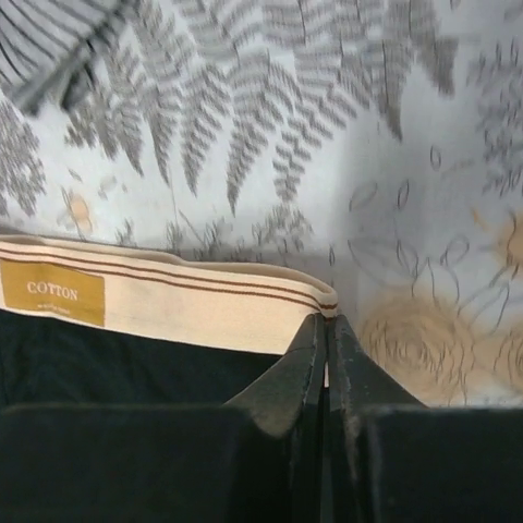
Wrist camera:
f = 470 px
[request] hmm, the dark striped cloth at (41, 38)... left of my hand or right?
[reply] left
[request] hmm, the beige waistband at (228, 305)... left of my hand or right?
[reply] left
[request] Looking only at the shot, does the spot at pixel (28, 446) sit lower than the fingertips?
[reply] yes
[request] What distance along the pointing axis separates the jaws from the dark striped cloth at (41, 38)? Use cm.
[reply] 8.4 cm
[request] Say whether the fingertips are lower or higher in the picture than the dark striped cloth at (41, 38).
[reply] lower
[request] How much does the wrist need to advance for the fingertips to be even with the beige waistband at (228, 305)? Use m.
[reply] 0.018 m
